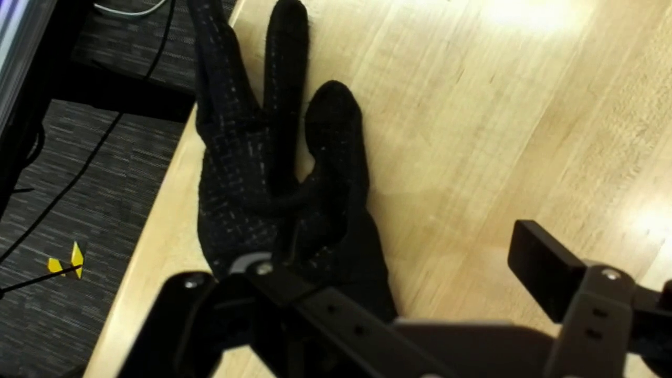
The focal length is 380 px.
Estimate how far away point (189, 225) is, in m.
0.242
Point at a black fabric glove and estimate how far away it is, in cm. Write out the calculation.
Pixel: (253, 185)
Opposite edges: (201, 175), (364, 147)
Span in the image = sqrt((364 - 201)**2 + (175 - 147)**2) = 165 px
Physical span ~ 8.7 cm
Depth = focal length * physical span / span in the image = 380 * 8.7 / 165 = 20.0 cm
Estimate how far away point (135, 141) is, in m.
1.346
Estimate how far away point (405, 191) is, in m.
0.214
